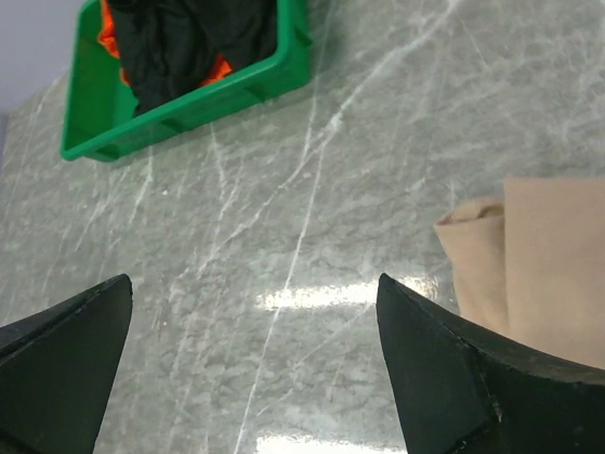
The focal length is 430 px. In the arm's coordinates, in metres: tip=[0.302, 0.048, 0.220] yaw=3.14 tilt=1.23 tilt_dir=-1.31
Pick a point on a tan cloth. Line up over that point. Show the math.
Tan cloth: pixel (526, 256)
Going straight down, the gripper lands at: (434, 318)
Error right in the image ≈ 0.071 m
Error up in the image ≈ 0.027 m
Image right, in the arm's axes = (cos(yaw), sin(yaw)) = (cos(3.14), sin(3.14)) = (-1.000, 0.002)
Image up, in the arm's axes = (-sin(yaw), cos(yaw)) = (-0.002, -1.000)
Move = error right · image right + error up · image up = 0.071 · (-1.000, 0.002) + 0.027 · (-0.002, -1.000) = (-0.071, -0.027) m
New position = tip + move = (0.302, 0.048) + (-0.071, -0.027) = (0.231, 0.021) m
Distance to move = √((-0.071)² + (-0.027)²) = 0.076 m
Lined up already (within 0.02 m)? 0.076 ≥ 0.02, so no
